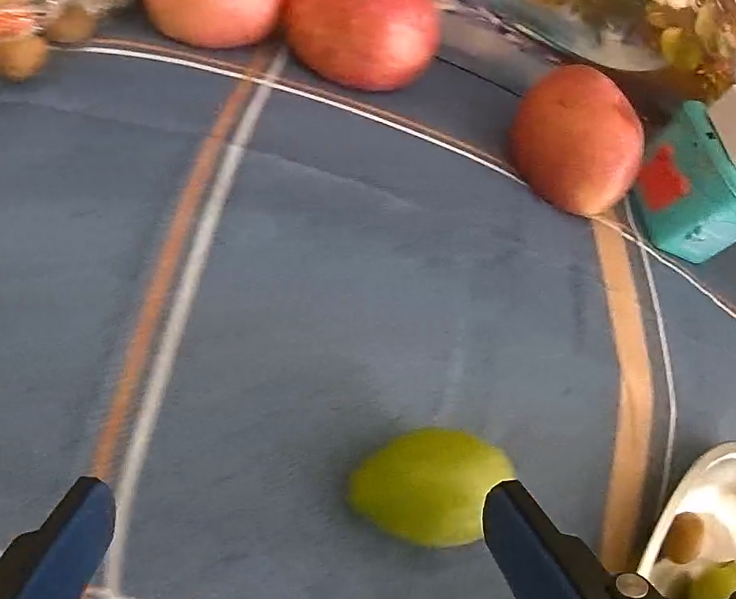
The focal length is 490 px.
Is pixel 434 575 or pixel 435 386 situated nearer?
pixel 434 575

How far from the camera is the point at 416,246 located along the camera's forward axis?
0.198 metres

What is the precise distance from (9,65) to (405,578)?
10.60 inches

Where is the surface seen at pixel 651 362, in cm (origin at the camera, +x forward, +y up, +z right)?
(22.2, -2.9, 14.9)

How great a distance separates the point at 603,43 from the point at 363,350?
0.838ft

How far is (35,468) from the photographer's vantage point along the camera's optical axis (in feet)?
0.382

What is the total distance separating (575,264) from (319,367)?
14.6 centimetres

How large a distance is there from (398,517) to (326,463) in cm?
3.2

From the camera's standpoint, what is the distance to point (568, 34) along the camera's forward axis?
0.838 ft

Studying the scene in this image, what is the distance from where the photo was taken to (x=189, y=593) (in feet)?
0.391

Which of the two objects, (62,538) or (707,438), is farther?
(707,438)

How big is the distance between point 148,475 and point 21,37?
198 mm

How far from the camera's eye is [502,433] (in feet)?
0.580

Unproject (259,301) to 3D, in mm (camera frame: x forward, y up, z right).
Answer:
(165, 0, -37)

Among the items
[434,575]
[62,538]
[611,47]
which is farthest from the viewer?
[611,47]

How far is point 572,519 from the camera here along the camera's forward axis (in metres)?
0.174

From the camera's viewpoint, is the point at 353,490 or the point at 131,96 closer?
the point at 353,490

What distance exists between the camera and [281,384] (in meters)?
0.157

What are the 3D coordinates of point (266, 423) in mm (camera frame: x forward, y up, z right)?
(150, -40, -32)

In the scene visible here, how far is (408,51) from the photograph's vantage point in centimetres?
21.1

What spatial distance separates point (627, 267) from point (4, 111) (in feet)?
1.071

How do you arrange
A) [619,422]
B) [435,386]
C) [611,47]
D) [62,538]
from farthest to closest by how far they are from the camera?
[611,47] → [619,422] → [435,386] → [62,538]

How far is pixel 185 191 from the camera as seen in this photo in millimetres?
172
